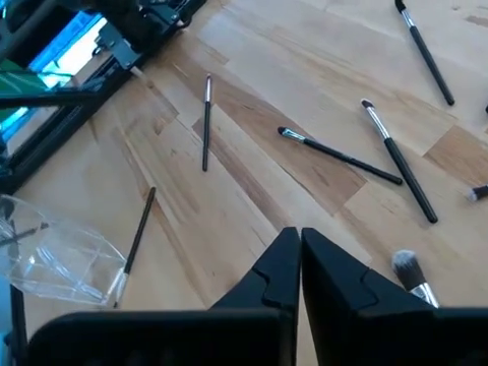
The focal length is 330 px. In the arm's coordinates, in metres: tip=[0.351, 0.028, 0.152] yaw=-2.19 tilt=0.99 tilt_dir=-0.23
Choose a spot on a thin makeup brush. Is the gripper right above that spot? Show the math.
Thin makeup brush: at (443, 90)
Going straight down, the gripper lands at: (401, 307)
Error right in the image: about 0.069 m
Error up in the image: about 0.173 m
Image right, in the arm's axes = (cos(yaw), sin(yaw)) = (cos(-2.19), sin(-2.19)) = (-0.580, -0.814)
Image up, in the arm's axes = (-sin(yaw), cos(yaw)) = (0.814, -0.580)
Move = error right * image right + error up * image up = 0.069 * (-0.580, -0.814) + 0.173 * (0.814, -0.580) = (0.101, -0.157) m
New position = tip + move = (0.351, 0.028) + (0.101, -0.157) = (0.452, -0.129) m
Distance to move = sqrt(0.101^2 + (-0.157)^2) = 0.187 m
Lined up (within 0.02 m)? 0.187 >= 0.02, so no
